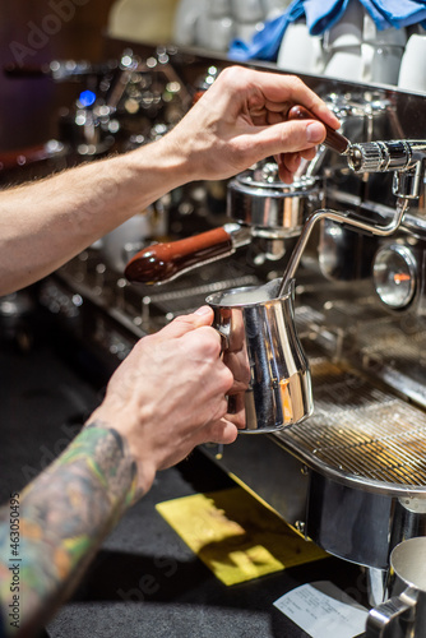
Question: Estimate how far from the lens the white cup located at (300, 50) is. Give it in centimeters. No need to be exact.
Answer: 120 cm

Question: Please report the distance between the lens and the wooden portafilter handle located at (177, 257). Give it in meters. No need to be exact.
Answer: 1.02 m

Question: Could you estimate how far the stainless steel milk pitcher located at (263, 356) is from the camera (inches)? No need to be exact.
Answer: 36 in

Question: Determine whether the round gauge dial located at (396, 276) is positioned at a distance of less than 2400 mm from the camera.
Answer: Yes

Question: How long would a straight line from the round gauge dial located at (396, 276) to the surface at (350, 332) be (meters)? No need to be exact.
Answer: 0.14 m

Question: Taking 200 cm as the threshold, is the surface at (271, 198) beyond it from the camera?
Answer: No

